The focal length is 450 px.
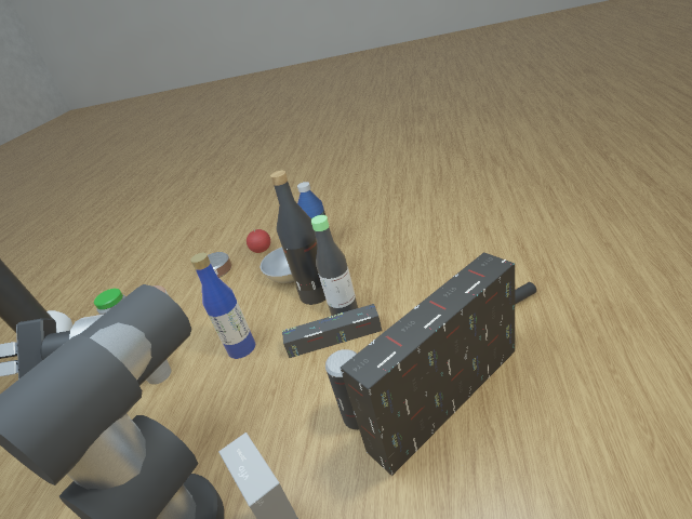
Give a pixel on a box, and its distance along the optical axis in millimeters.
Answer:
[256, 480], 503 millimeters

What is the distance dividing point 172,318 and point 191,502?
25.4 cm

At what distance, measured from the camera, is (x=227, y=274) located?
1.184m

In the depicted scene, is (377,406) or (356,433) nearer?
(377,406)

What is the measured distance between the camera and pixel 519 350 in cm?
77.9

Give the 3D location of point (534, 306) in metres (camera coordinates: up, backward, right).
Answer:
(-0.090, -0.857, 0.359)

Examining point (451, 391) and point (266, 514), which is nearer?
point (266, 514)

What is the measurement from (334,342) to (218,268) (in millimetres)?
438

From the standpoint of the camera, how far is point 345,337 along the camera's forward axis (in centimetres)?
87.9

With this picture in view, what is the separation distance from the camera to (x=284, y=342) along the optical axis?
0.858m

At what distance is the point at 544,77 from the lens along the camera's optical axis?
1.979 metres

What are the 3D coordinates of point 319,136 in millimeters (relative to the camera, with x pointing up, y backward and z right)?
(532, -1952, -115)

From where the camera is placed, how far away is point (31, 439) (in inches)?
16.84

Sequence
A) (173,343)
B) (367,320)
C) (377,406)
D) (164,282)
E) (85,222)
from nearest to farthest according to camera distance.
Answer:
(377,406)
(173,343)
(367,320)
(164,282)
(85,222)

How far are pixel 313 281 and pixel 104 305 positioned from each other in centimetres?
43.0

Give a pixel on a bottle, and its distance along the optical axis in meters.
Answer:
(223,309), 0.841 meters

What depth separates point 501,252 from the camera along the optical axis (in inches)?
40.01

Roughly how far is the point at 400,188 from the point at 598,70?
1.186 m

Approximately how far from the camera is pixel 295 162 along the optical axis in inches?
69.04
